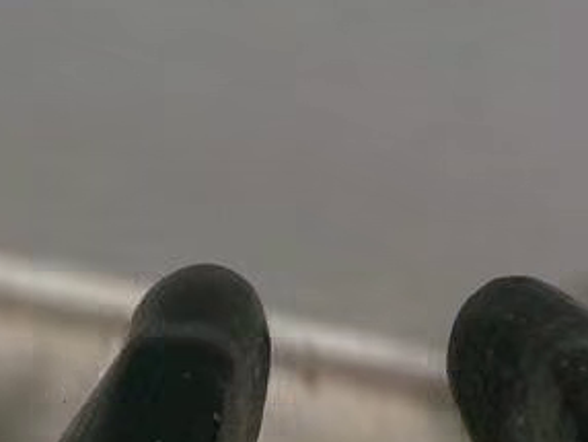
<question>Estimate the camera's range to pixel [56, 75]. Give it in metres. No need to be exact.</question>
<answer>Pixel [56, 75] sits about 0.37 metres away.</answer>
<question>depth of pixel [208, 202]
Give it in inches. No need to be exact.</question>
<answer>It's about 18 inches away.</answer>
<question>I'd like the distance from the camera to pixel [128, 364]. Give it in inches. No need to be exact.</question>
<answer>That's 3 inches.</answer>
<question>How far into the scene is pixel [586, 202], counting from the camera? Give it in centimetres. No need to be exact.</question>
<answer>It's about 38 centimetres away.</answer>
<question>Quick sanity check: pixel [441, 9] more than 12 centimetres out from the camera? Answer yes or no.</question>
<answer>yes</answer>
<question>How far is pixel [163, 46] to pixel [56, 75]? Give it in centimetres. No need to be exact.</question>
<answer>roughly 6 centimetres</answer>
